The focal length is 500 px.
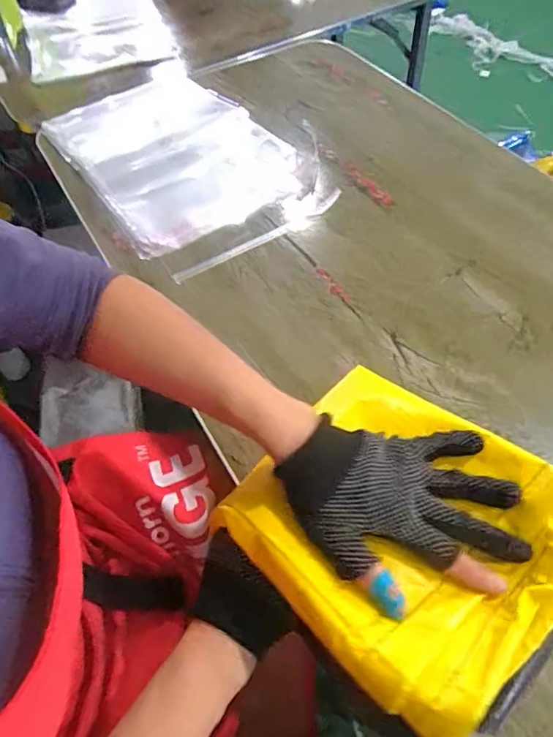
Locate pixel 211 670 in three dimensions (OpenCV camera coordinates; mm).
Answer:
(-45, 206, 338)

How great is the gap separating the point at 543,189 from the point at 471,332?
0.872 ft

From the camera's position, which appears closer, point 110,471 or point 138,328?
point 138,328

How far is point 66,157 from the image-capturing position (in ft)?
2.46

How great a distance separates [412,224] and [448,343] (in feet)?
0.68

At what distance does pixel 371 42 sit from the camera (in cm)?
121.7

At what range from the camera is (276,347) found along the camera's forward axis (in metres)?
0.55

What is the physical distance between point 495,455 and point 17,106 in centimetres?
101.8

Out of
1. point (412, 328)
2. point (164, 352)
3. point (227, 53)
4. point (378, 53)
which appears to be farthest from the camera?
point (378, 53)

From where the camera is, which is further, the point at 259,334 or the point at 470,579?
the point at 259,334

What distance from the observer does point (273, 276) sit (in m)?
0.61

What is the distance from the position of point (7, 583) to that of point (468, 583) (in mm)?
273

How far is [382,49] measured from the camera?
48.91 inches

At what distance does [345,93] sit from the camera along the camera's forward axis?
0.82m

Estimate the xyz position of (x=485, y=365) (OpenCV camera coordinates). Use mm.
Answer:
(219, -3, 523)

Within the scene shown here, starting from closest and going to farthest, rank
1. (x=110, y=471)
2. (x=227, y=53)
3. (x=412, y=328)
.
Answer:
1. (x=110, y=471)
2. (x=412, y=328)
3. (x=227, y=53)

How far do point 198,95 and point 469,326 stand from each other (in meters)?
0.61

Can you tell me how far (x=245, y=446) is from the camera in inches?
19.04

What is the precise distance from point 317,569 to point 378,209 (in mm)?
508

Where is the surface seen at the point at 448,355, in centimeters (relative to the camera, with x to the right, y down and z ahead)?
(18.3, -1.4, 53.1)

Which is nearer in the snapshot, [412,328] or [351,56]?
[412,328]

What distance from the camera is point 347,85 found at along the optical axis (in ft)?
2.73

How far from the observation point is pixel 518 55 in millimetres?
1701
